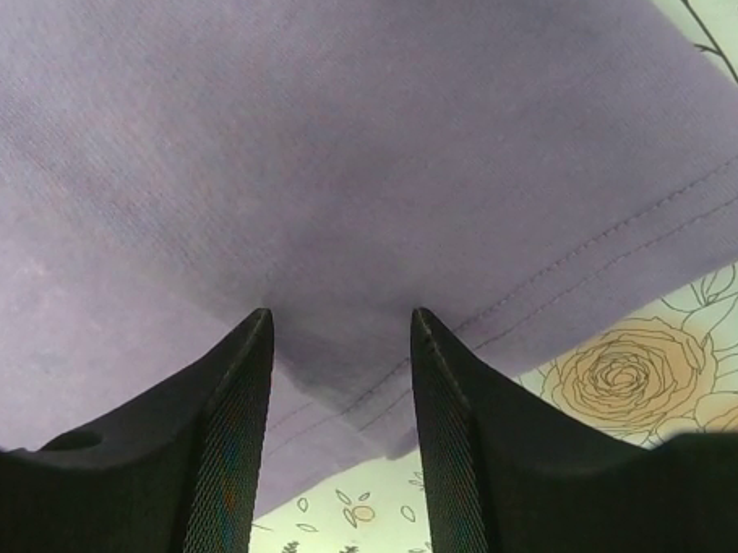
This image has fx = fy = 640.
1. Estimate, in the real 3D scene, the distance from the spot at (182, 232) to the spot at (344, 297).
roughly 0.041 m
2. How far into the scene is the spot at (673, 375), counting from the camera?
roughly 0.161 m
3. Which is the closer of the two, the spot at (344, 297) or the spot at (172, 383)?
the spot at (172, 383)
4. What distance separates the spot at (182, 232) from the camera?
roughly 0.147 m
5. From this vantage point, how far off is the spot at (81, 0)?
roughly 0.118 m
